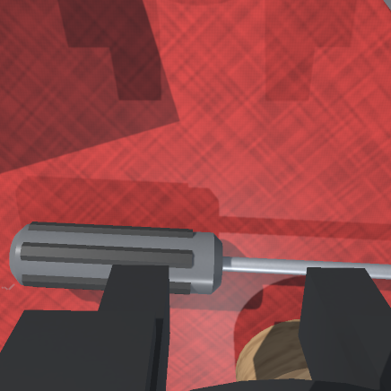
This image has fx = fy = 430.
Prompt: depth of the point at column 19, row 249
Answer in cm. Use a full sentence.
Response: The point at column 19, row 249 appears at a camera distance of 13 cm.

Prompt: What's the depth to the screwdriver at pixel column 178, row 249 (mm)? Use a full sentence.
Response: The camera sees the screwdriver at pixel column 178, row 249 at a depth of 137 mm.

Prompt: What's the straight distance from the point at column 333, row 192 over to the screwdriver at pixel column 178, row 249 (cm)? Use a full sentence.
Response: The estimated distance from the screwdriver at pixel column 178, row 249 to the point at column 333, row 192 is 6 cm.

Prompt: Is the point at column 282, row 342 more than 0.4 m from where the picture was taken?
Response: No

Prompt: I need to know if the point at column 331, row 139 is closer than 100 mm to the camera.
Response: No

